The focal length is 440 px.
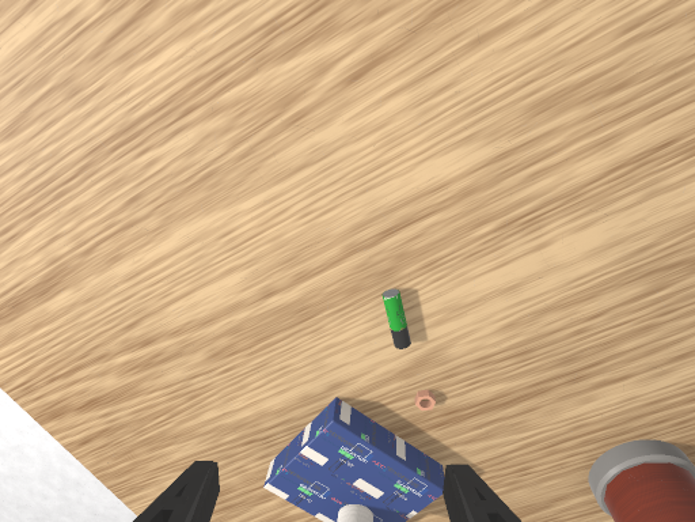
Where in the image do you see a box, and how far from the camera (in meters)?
(353,469), 0.405 meters

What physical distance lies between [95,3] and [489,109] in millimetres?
268

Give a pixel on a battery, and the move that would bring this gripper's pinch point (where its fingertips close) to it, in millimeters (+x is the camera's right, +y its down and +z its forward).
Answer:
(397,318), offset (44, -10, 240)

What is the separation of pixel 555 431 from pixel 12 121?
1.693 feet

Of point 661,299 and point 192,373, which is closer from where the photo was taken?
point 661,299

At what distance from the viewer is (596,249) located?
0.33m

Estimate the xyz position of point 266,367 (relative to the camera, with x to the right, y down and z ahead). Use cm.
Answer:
(-7.3, 9.7, 40.2)

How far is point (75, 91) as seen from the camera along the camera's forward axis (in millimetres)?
313

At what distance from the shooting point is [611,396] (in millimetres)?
388

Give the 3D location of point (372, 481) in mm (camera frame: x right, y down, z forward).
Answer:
(23, 204, 410)

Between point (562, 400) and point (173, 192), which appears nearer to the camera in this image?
point (173, 192)

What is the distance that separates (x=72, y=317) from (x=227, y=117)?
0.772 ft

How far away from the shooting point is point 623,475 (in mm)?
393

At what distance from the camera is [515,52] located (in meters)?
0.28

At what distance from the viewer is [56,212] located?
0.35m

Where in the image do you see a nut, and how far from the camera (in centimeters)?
[424,396], 39.2 centimeters

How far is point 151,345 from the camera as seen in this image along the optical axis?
40.2 centimetres

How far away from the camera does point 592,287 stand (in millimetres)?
346

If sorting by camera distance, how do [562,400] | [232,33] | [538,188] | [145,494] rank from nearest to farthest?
1. [232,33]
2. [538,188]
3. [562,400]
4. [145,494]

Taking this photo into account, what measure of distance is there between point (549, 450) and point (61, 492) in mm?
2164
